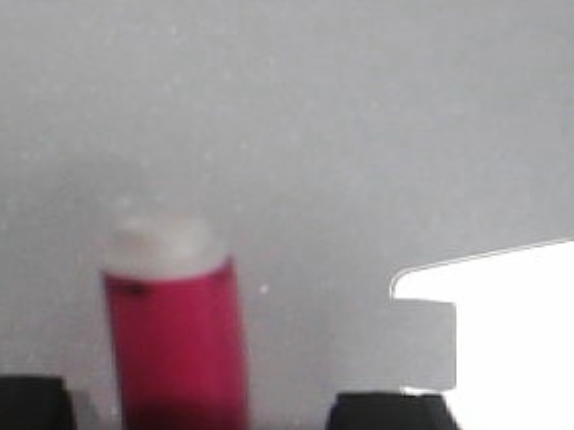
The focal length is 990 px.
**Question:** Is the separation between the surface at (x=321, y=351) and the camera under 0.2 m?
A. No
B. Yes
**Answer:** B.

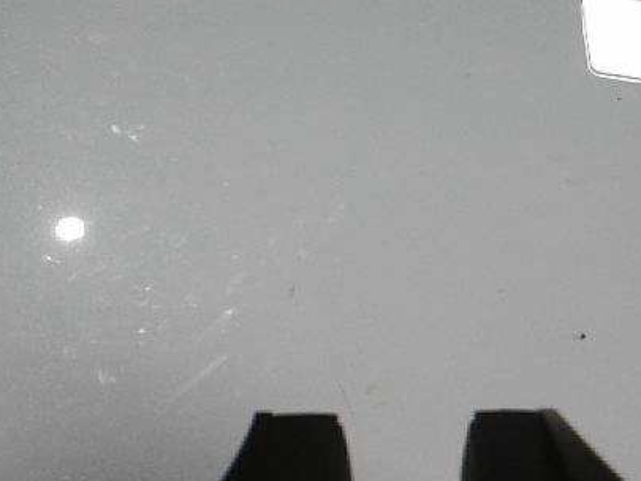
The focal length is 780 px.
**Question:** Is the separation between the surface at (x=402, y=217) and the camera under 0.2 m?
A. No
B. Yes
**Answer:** A.

